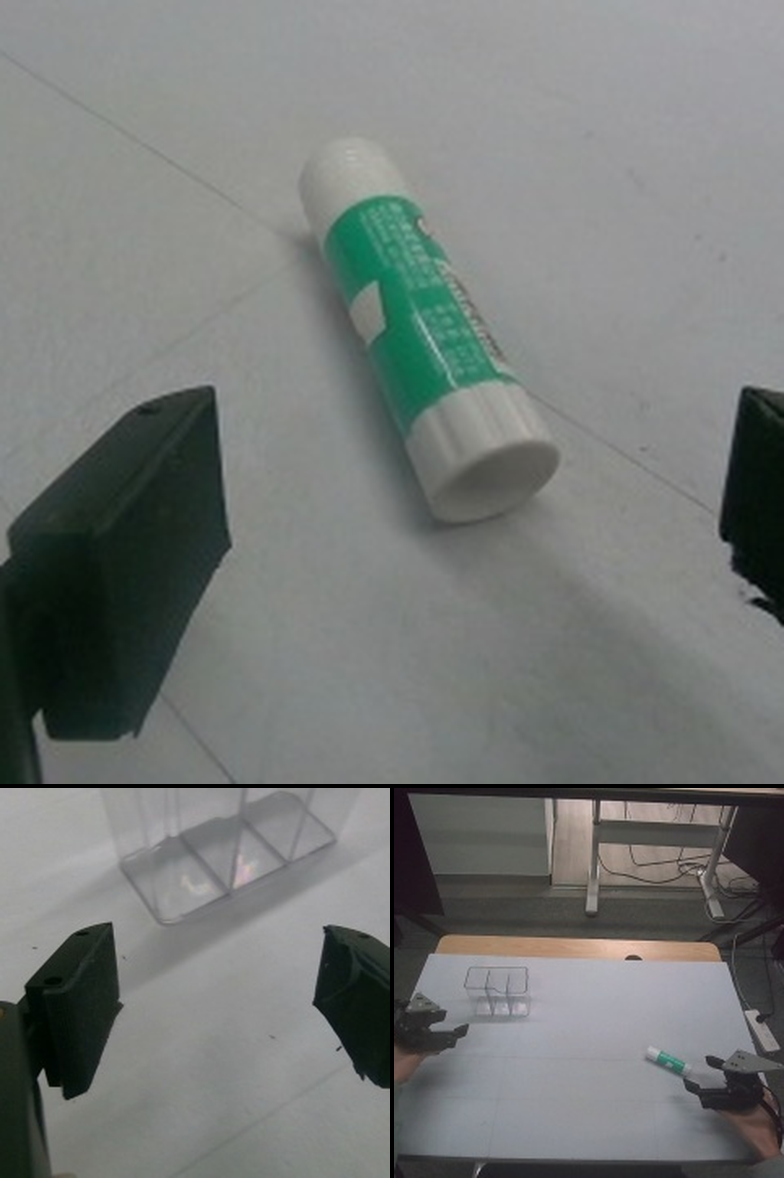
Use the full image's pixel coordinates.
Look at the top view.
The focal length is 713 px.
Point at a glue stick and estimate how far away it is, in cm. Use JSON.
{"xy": [426, 348], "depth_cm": 13.5}
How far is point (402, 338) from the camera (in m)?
0.14
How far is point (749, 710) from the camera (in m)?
0.12
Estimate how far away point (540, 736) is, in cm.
11.7
